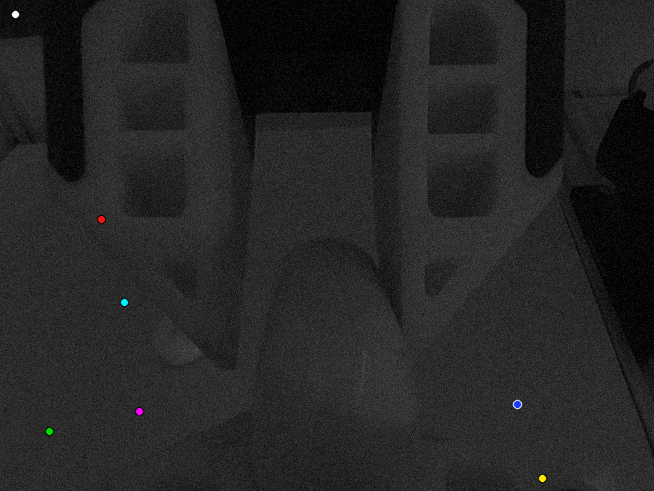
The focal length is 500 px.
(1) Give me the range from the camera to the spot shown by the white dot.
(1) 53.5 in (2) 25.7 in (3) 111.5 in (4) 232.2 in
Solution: (2) 25.7 in
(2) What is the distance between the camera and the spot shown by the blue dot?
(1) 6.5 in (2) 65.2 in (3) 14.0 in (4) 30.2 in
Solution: (3) 14.0 in
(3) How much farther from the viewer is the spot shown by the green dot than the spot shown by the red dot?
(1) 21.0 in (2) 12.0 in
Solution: (2) 12.0 in
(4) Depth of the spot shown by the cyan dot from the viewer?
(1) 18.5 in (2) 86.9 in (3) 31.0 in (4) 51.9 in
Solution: (1) 18.5 in
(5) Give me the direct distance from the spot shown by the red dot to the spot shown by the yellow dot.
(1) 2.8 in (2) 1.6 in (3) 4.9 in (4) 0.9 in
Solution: (1) 2.8 in
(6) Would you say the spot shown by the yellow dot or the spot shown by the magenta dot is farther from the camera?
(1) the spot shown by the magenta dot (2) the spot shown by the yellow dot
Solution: (1) the spot shown by the magenta dot
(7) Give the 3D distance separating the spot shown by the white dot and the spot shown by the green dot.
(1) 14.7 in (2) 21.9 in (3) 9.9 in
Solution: (2) 21.9 in
